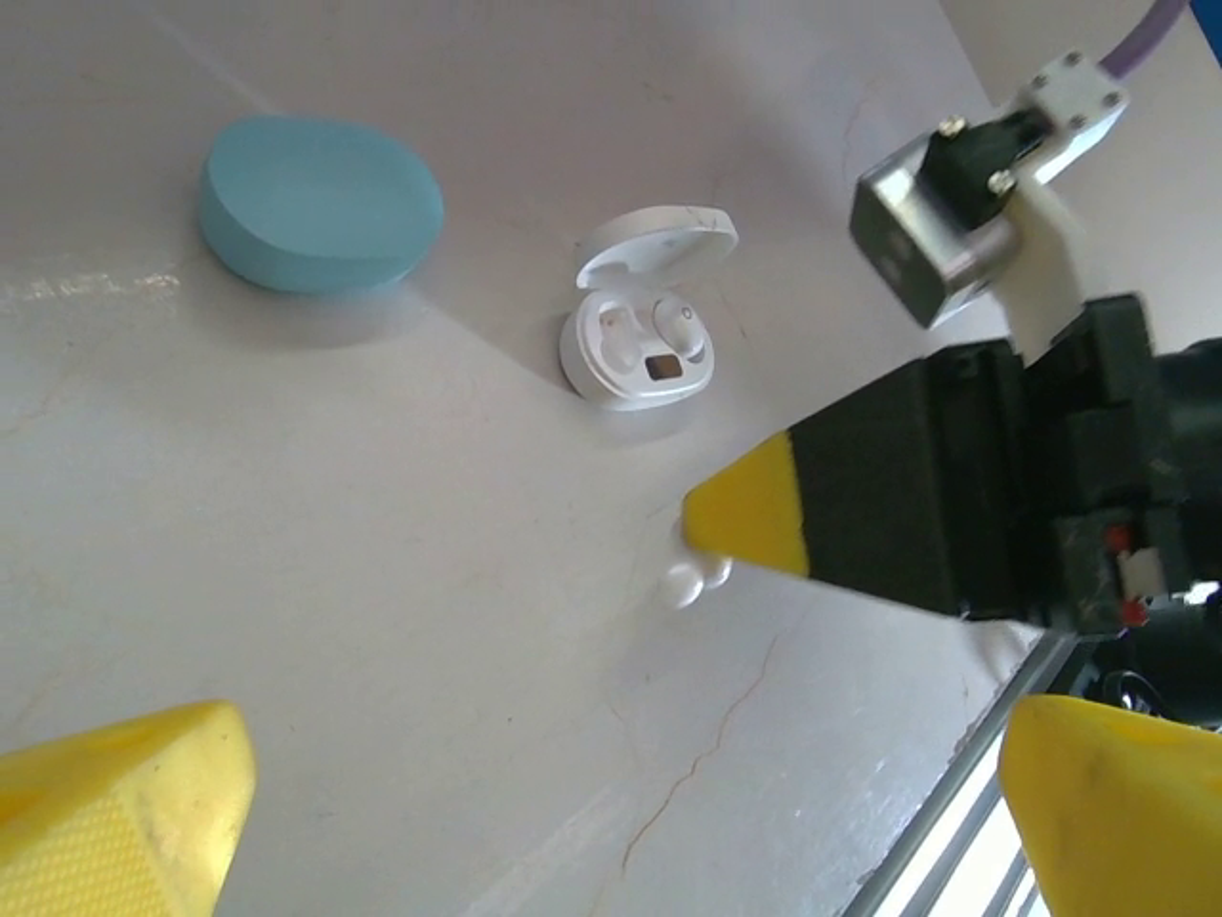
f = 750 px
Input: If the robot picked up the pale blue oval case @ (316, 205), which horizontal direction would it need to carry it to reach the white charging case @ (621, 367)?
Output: right
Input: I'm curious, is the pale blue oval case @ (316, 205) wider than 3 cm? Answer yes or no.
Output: yes
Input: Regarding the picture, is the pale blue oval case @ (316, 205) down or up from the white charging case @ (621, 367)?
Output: up
